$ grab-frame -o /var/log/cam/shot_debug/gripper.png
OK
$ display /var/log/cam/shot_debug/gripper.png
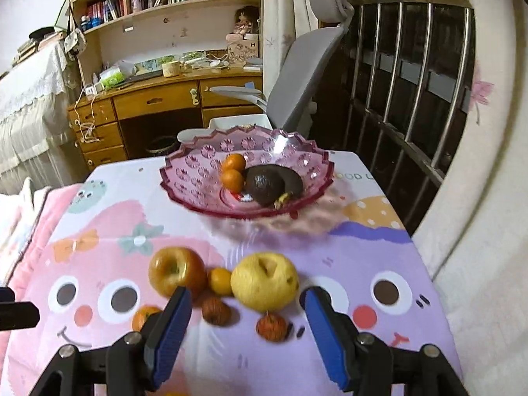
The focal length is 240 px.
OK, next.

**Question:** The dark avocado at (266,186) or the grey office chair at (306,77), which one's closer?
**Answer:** the dark avocado

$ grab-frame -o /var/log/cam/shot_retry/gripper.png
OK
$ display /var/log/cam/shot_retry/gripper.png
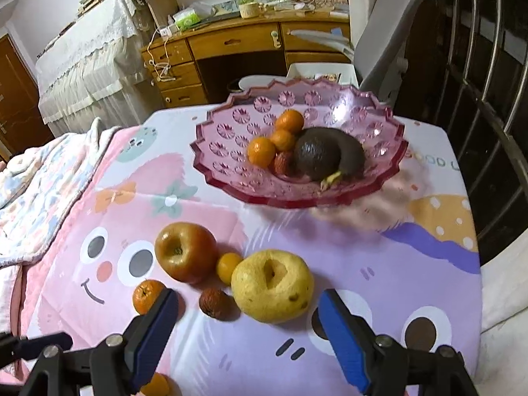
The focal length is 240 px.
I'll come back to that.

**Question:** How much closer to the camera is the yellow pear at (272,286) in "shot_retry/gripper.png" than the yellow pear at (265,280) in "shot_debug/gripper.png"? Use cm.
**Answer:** 4.0 centimeters

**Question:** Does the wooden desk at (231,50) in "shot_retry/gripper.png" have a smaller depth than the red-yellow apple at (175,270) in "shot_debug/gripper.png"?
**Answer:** no

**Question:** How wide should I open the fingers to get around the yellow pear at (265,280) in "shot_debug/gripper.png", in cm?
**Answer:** around 7.0 centimeters

